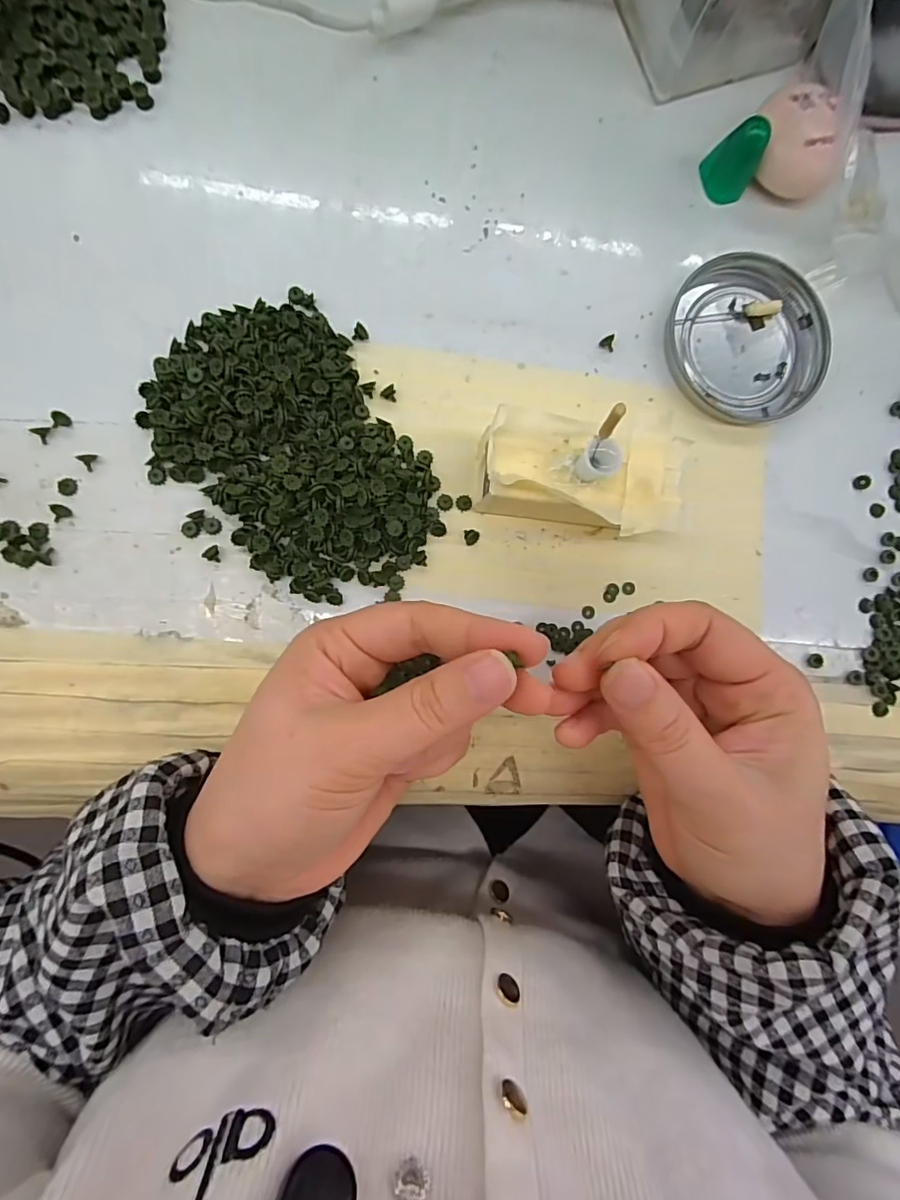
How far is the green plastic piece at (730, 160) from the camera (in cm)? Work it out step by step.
Opposite edges: (771, 127), (704, 194)
Physical span ≈ 4.4 cm
Span in pixels = √((771 − 704)² + (194 − 127)²) = 95 px
Focal length ≈ 530 px
Depth = focal length × physical span / span in pixels = 530 × 4.4 / 95 = 24.5 cm
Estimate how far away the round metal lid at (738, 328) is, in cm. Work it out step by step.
Opposite edges: (747, 252), (747, 425)
Physical span ≈ 8.3 cm
Span in pixels = 425 − 252 = 173 px
Depth = focal length × physical span / span in pixels = 530 × 8.3 / 173 = 25.4 cm
